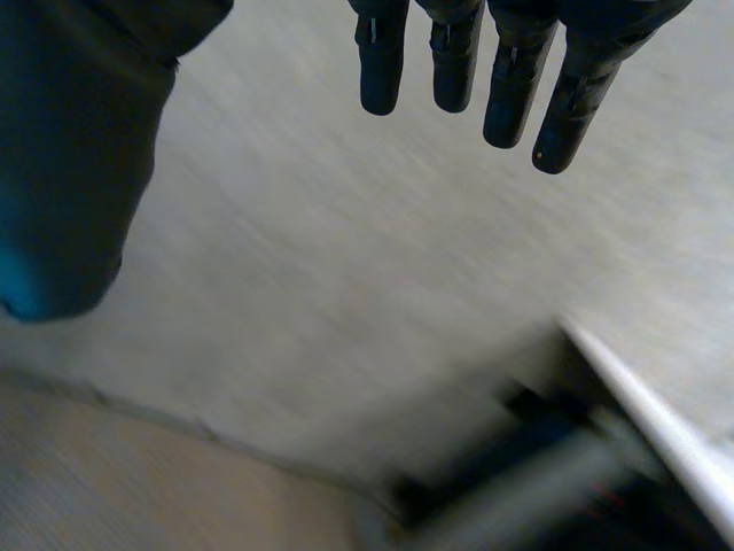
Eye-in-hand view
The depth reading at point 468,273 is 930 mm.
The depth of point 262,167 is 722 mm.
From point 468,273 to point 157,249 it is 593 mm.
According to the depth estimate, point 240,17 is 595 mm from the camera.
